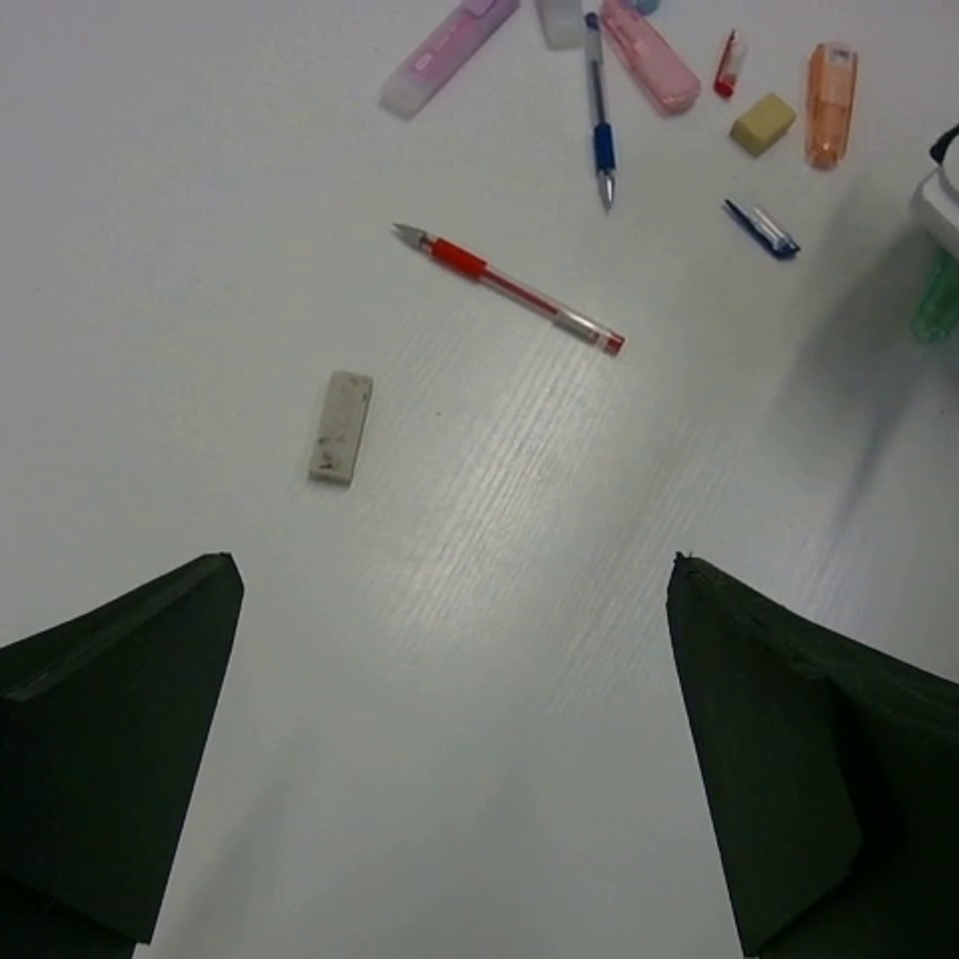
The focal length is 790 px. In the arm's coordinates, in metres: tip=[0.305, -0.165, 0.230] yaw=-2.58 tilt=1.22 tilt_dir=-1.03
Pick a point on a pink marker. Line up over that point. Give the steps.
Pink marker: pixel (448, 48)
Where the gripper would land: (448, 687)
Error right in the image ≈ -0.001 m
Error up in the image ≈ 0.356 m
Image right, in the arm's axes = (cos(yaw), sin(yaw)) = (cos(-2.58), sin(-2.58)) = (-0.846, -0.533)
Image up, in the arm's axes = (-sin(yaw), cos(yaw)) = (0.533, -0.846)
Move = error right × image right + error up × image up = -0.001 × (-0.846, -0.533) + 0.356 × (0.533, -0.846) = (0.191, -0.301) m
Target = tip + move = (0.305, -0.165) + (0.191, -0.301) = (0.496, -0.466) m
Length of the move = √(0.191² + (-0.301)²) = 0.356 m
Already lined up (within 0.02 m)? 0.356 ≥ 0.02, so no
